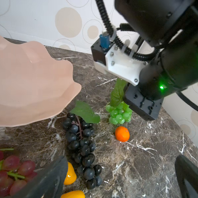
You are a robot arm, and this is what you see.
Is the round orange tangerine at [122, 134] in front of the surface at [54, 70], as seen from the camera?
(A) No (B) Yes
B
Verify: the surface at [69, 32] has smaller depth from the camera than the surface at [55, 8].
(A) No (B) Yes
A
Report the depth value at the surface at [107, 182].
(A) 238 mm (B) 459 mm (C) 64 mm (D) 123 mm
A
Which object, the surface at [27, 99] or the surface at [178, 176], has more distance to the camera?
(A) the surface at [178, 176] (B) the surface at [27, 99]
B
depth from camera for the surface at [55, 177]
(A) 165 mm (B) 87 mm
B
